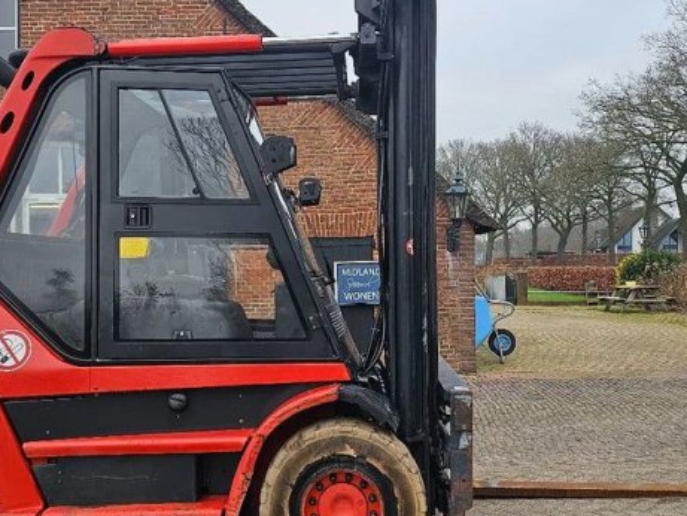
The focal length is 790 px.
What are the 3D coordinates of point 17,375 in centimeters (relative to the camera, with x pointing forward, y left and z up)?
(359, 147, -53)

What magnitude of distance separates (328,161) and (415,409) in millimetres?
7754

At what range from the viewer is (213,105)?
12.2 feet

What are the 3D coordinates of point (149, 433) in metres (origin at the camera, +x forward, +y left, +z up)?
(3.62, 0.88, -0.79)

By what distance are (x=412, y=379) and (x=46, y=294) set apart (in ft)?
5.80

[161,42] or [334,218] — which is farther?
[334,218]

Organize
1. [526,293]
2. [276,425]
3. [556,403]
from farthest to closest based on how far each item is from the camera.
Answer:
1. [526,293]
2. [556,403]
3. [276,425]

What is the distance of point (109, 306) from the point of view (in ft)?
11.9

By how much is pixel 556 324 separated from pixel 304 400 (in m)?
19.0

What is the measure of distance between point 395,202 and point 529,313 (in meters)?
23.2

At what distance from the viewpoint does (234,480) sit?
362 cm

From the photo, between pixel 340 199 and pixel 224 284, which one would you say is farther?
pixel 340 199

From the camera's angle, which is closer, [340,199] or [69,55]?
[69,55]

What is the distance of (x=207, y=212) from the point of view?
144 inches

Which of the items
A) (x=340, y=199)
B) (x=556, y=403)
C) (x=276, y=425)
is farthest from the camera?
(x=340, y=199)

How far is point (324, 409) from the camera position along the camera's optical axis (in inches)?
149

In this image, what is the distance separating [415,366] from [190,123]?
159cm

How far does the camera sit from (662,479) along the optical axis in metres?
5.91

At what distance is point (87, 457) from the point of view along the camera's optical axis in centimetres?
360

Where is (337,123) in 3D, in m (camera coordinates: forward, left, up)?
(11.31, 0.09, 1.93)

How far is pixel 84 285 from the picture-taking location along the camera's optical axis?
3624mm

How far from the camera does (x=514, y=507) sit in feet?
16.4

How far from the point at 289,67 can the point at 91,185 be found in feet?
3.94
